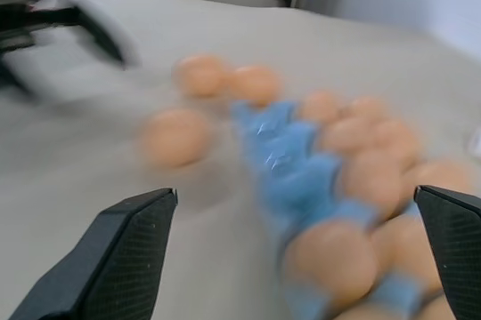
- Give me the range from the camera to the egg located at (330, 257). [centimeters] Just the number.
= 16.8
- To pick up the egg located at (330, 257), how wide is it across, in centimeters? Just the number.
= 4.3
